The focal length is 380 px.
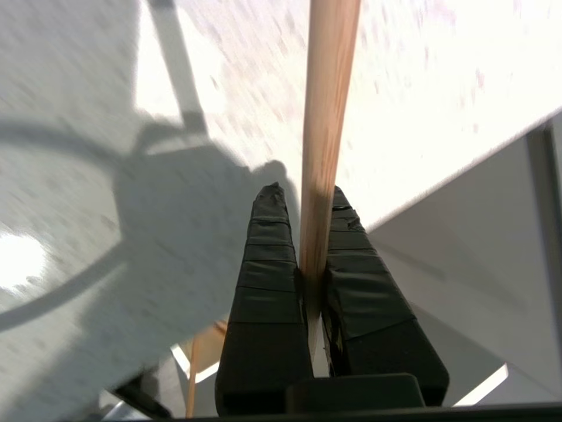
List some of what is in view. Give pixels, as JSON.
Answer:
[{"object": "light wooden chopstick", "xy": [327, 106]}, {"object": "speckled white countertop", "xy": [41, 176]}]

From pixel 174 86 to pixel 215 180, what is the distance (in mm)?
39

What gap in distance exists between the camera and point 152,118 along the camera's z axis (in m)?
0.136

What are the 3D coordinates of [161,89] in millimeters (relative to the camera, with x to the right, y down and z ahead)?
(-43, -43, 134)

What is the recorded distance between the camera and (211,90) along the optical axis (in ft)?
0.461

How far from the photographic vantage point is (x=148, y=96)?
13.4 cm

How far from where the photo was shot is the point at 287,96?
0.151 meters

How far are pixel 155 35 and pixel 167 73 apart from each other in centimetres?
1.3

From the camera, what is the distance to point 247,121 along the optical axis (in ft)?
0.490

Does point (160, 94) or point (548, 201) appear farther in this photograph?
point (548, 201)

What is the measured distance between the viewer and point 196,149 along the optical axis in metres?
0.146

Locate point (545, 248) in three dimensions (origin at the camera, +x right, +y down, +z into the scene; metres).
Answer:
(0.236, 0.034, 0.344)

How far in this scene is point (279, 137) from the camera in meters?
0.156

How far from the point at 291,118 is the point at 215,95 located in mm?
32

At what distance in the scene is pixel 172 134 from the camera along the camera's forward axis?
0.141 metres
